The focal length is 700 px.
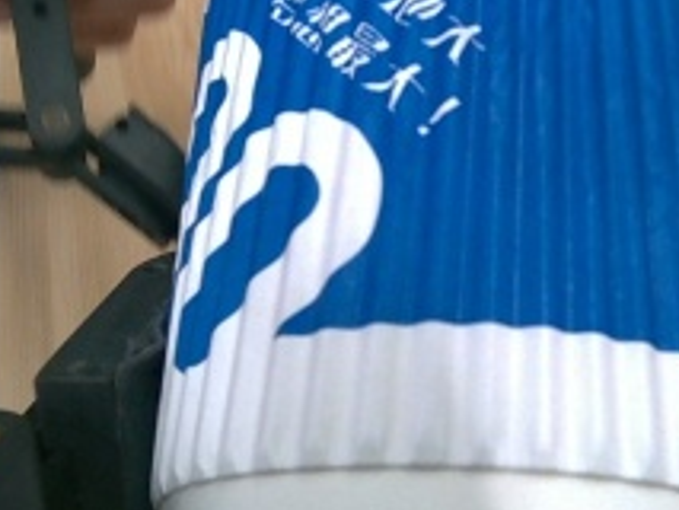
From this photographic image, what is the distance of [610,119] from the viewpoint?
0.062 metres

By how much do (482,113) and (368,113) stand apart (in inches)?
0.41

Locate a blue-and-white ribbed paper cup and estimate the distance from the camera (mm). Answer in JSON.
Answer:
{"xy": [457, 237], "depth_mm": 59}

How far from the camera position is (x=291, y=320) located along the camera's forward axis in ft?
0.199

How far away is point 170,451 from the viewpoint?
0.215 ft

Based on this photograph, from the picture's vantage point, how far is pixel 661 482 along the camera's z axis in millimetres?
53

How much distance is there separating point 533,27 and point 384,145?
0.72 inches

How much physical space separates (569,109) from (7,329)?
241mm

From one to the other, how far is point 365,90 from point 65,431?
0.144 ft

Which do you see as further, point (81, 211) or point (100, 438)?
point (81, 211)

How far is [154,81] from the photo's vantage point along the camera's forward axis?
35.0 cm

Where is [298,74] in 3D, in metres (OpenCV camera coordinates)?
(-0.004, -0.018, 0.068)

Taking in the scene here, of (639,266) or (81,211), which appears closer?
(639,266)

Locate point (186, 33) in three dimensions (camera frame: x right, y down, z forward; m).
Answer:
(-0.081, -0.119, 0.377)

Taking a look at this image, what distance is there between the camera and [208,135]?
0.244 feet

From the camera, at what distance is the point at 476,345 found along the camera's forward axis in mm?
56

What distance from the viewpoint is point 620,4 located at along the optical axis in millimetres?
66
